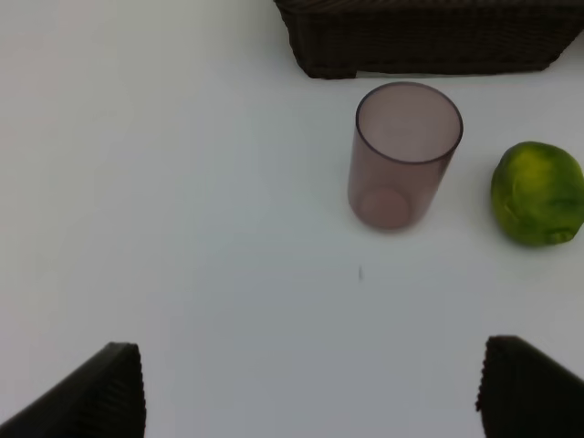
Operator: how far forward along the gripper's axis is the green fruit relative to the finger tips
No need to be exact.
Robot: Approx. 26 cm.
Operator: Left or right of the gripper: the mauve cup?
Robot: Right.
Operator: For alignment with the green fruit, would you move the gripper left or right?
Robot: Right.
